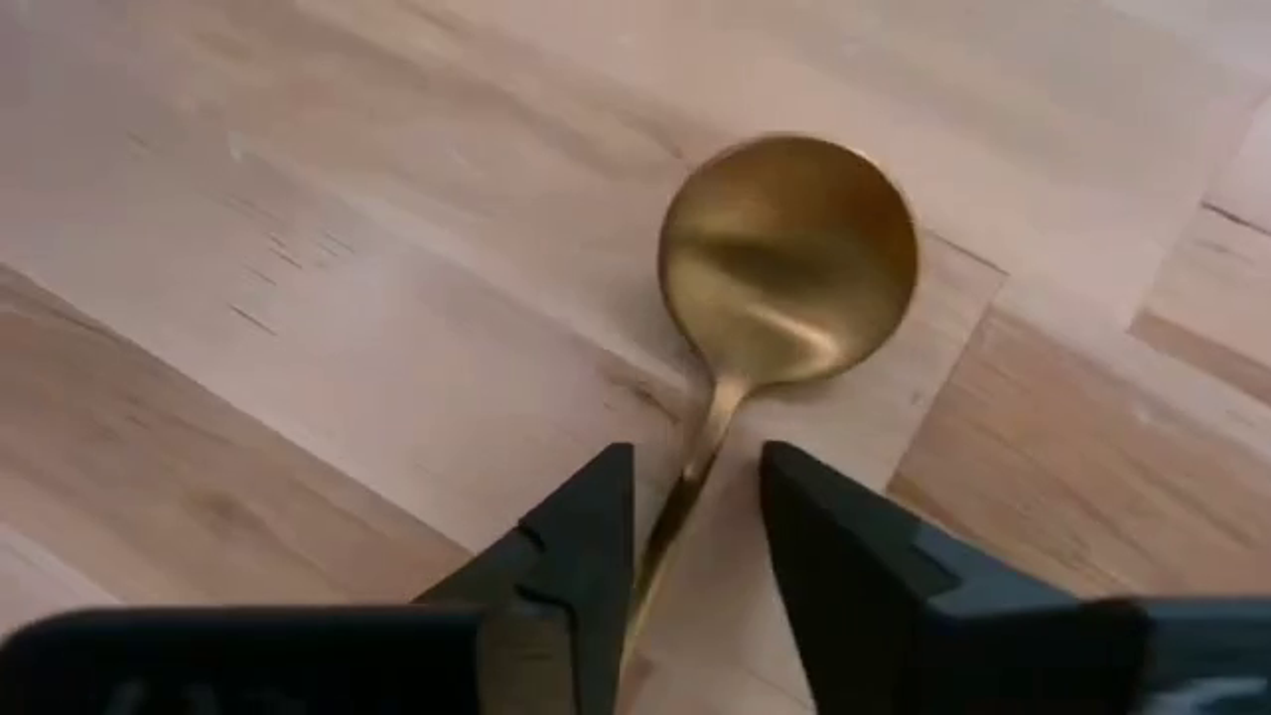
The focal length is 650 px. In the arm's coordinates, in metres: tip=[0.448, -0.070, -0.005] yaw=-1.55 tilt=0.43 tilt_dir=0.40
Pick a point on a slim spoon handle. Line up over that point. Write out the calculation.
Slim spoon handle: pixel (729, 390)
Where the gripper would land: (709, 465)
Error right in the image ≈ 0.003 m
Error up in the image ≈ 0.013 m
Image right, in the arm's axes = (cos(yaw), sin(yaw)) = (cos(-1.55), sin(-1.55)) = (0.021, -1.000)
Image up, in the arm's axes = (-sin(yaw), cos(yaw)) = (1.000, 0.021)
Move = error right · image right + error up · image up = 0.003 · (0.021, -1.000) + 0.013 · (1.000, 0.021) = (0.013, -0.003) m
Target = tip + move = (0.448, -0.070) + (0.013, -0.003) = (0.461, -0.073) m
Distance to move = √(0.013² + (-0.003)²) = 0.013 m
Lined up to begin with (within 0.02 m)? 0.013 < 0.02, so yes
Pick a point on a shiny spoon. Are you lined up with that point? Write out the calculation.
Shiny spoon: pixel (787, 251)
Where the gripper would land: (709, 465)
Error right in the image ≈ 0.013 m
Error up in the image ≈ 0.036 m
Image right, in the arm's axes = (cos(yaw), sin(yaw)) = (cos(-1.55), sin(-1.55)) = (0.021, -1.000)
Image up, in the arm's axes = (-sin(yaw), cos(yaw)) = (1.000, 0.021)
Move = error right · image right + error up · image up = 0.013 · (0.021, -1.000) + 0.036 · (1.000, 0.021) = (0.036, -0.012) m
Target = tip + move = (0.448, -0.070) + (0.036, -0.012) = (0.484, -0.082) m
Distance to move = √(0.036² + (-0.012)²) = 0.038 m
Lined up (within 0.02 m)? 0.038 ≥ 0.02, so no
